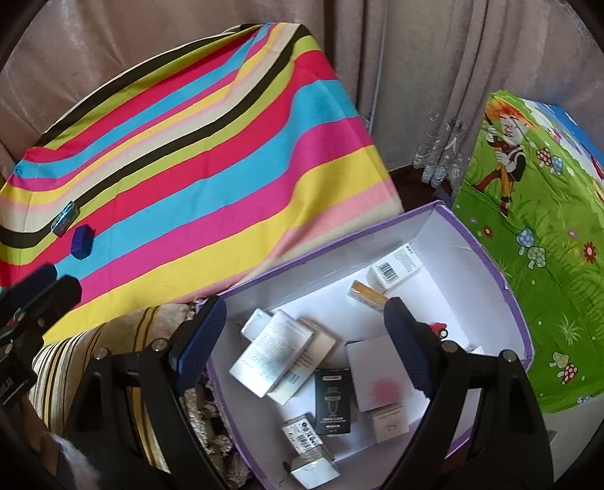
| camera depth of the purple-rimmed white box at (491, 271) | 20.4 cm. |
| black carton pixel | (333, 401) |
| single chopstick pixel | Can't see any single chopstick. |
